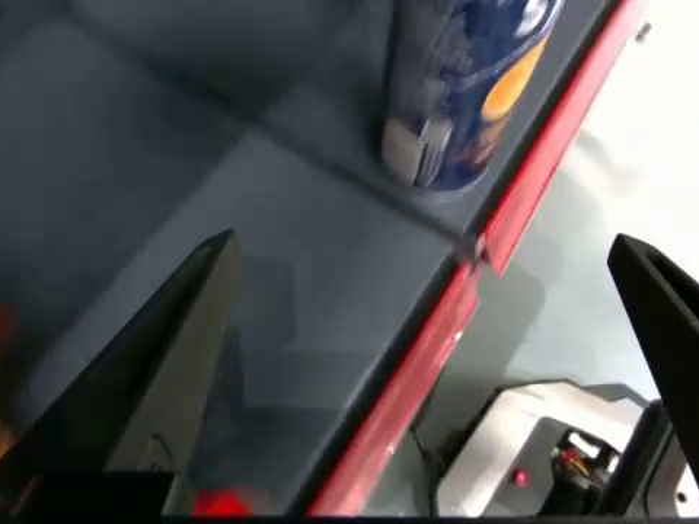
estimated depth of the can at (459, 101)	7.8 inches
the spot at (245, 409) z distance from camera	9.0 inches
the spot at (459, 185) / the can at (459, 101) distance	2.9 inches
depth of the spot at (640, 208)	52.6 inches
the spot at (369, 172) distance to camera	11.0 inches
